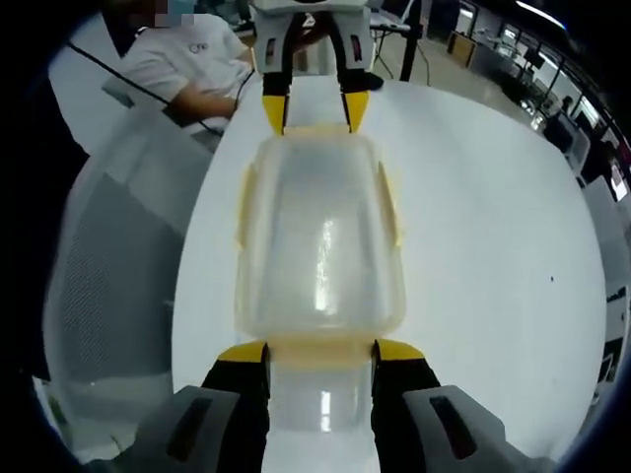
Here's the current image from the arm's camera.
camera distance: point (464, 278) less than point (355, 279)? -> Nope
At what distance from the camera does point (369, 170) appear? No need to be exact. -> The distance from the camera to point (369, 170) is 8 inches.
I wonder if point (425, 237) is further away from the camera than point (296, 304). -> Yep
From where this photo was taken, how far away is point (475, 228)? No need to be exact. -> The camera sees point (475, 228) at a depth of 9 inches.
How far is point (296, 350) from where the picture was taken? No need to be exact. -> The z-distance from the camera to point (296, 350) is 4 inches.
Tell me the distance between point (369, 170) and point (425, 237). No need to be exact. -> The straight-line distance between point (369, 170) and point (425, 237) is 4 inches.
